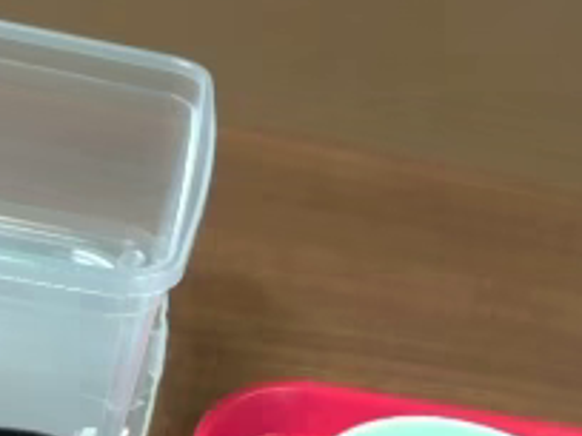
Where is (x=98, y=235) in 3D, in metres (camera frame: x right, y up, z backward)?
(-0.094, -0.009, -0.450)

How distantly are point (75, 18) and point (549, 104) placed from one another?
1.042 ft

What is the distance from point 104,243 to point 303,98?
0.221 meters

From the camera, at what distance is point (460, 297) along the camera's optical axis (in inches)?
19.59

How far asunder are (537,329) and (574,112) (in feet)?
0.675

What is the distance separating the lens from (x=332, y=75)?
2.020 feet

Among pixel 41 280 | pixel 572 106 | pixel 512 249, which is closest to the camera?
pixel 41 280

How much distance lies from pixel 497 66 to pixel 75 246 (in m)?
0.315

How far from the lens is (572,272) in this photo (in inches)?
21.81

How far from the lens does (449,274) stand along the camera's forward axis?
516mm

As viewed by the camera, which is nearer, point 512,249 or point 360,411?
point 360,411

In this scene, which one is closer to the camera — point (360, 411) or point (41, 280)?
point (41, 280)

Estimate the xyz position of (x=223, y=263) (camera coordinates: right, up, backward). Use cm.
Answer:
(-3.5, -2.3, -47.2)

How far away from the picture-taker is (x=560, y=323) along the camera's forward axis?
497mm

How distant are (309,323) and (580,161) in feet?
0.976

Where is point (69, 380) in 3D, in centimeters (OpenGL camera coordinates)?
(-8.8, -6.5, -36.5)

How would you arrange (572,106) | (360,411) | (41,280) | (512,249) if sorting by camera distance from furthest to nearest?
(572,106), (512,249), (360,411), (41,280)

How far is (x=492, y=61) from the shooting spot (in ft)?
2.017

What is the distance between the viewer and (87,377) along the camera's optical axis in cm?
36.9

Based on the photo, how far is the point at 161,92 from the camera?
0.407 m

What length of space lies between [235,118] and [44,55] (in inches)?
9.29

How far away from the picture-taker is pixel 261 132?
625 mm
